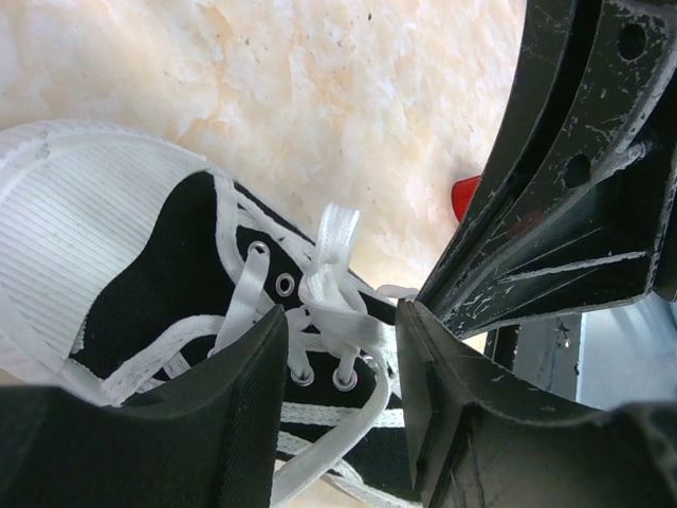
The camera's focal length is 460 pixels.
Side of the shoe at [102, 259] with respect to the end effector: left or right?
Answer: left
